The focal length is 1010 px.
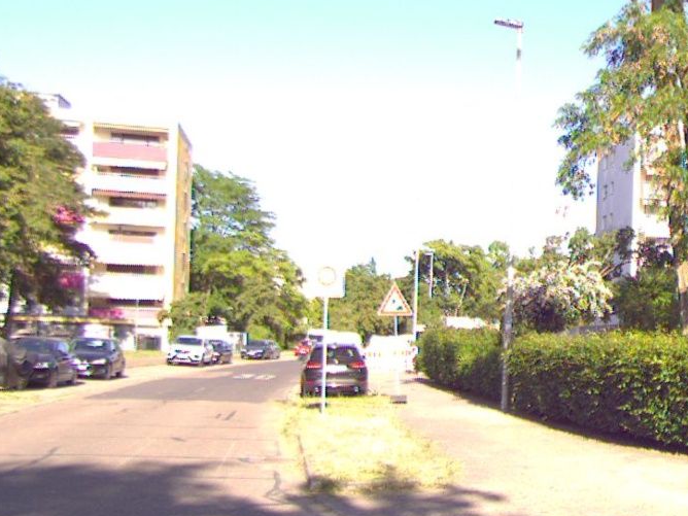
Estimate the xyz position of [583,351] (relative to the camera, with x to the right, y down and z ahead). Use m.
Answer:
(3.97, 1.48, 16.60)

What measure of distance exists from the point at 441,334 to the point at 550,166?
15.4m

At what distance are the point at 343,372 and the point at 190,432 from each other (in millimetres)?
11786

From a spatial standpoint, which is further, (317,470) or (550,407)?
(550,407)

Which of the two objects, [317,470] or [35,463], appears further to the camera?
[35,463]

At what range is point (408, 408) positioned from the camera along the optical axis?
22.0 metres

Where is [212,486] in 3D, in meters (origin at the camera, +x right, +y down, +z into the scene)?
(-1.35, 2.36, 11.34)

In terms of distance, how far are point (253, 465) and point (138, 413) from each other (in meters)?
8.14

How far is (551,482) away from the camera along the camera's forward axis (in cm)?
1075

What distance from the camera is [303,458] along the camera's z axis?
1313 cm

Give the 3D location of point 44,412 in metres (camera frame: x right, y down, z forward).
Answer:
(-5.46, 2.88, 20.97)

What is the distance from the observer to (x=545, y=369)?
19.4 metres

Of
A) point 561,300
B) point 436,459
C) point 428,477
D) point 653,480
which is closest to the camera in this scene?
point 653,480

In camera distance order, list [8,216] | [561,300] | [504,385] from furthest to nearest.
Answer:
1. [561,300]
2. [8,216]
3. [504,385]

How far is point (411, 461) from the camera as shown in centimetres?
1245

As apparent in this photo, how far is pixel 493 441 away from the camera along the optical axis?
15.0m

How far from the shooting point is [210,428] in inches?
714

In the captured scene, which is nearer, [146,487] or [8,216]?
[146,487]

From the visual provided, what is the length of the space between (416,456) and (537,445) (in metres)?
2.34

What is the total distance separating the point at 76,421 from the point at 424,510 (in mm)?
10365

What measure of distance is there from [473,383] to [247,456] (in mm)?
14771

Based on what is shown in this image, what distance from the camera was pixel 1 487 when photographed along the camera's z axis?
10977mm

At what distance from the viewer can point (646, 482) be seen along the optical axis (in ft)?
35.1
